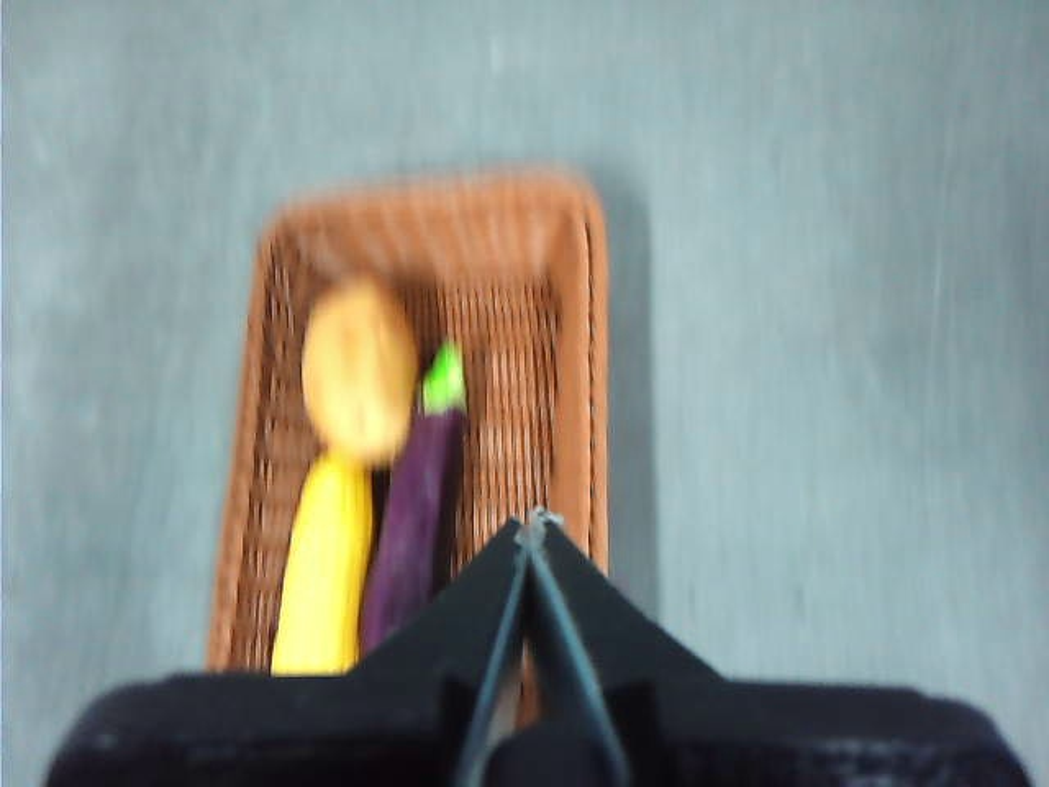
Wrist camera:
> Give me the width of the potato near (358, 351), please. (Unit: millimetres) A rough figure will do.
About 60 mm, judging by the image.
> longest dimension the potato near (358, 351)
(Unit: millimetres) A rough figure will do.
Best guess, 97 mm.
> Which one is closer up, the yellow bumpy vegetable near (330, 550) or the basket near (494, 261)?
It's the yellow bumpy vegetable.
